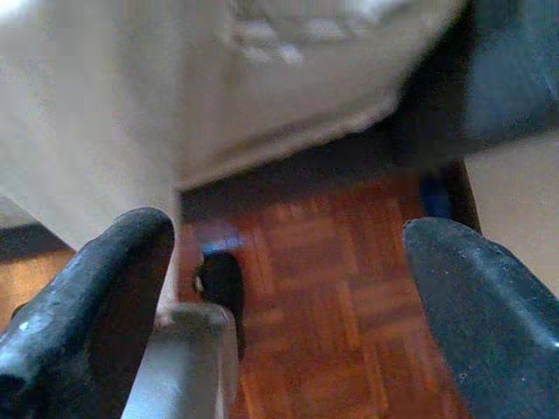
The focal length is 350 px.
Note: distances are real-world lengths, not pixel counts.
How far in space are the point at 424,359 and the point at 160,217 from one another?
770mm

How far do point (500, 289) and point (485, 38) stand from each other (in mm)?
223

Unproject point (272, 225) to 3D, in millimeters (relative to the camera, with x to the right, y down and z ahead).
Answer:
(-14, 41, 715)

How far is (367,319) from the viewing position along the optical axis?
0.72 metres

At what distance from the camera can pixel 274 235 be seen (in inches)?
28.11

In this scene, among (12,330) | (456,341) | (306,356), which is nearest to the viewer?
(12,330)

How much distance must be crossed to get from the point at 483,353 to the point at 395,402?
0.77 meters

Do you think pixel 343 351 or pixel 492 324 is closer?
pixel 492 324

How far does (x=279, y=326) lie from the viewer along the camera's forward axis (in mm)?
707

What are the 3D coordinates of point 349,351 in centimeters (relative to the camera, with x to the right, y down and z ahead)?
(14.1, 29.5, 71.3)

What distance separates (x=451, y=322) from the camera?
0.08m

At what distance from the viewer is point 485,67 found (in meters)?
0.23

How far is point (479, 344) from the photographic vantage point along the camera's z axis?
69 millimetres

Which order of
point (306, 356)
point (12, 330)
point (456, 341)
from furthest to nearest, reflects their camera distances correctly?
point (306, 356) > point (456, 341) > point (12, 330)

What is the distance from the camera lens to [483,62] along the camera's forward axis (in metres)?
0.23

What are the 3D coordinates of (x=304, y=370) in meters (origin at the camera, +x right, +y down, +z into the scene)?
(0.049, 0.331, 0.706)

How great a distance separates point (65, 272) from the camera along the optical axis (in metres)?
0.07

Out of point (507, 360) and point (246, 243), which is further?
point (246, 243)

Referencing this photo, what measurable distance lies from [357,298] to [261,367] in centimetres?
23.6

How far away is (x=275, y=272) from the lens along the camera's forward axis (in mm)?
711

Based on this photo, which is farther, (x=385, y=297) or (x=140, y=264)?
(x=385, y=297)

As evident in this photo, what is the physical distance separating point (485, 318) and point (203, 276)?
0.61 m

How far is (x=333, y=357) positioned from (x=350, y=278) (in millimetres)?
162
